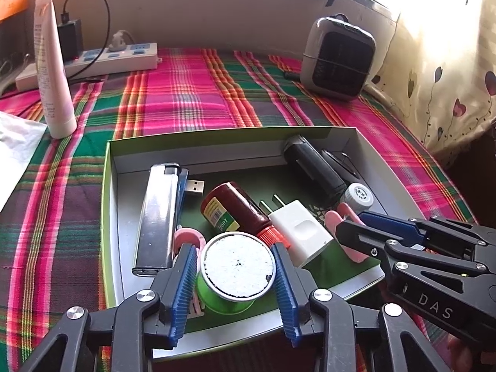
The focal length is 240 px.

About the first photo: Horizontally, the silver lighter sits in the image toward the left.
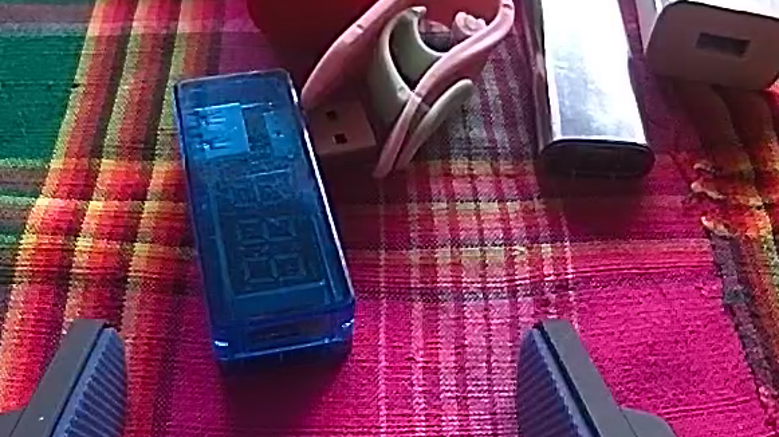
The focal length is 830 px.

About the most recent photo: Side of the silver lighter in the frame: right.
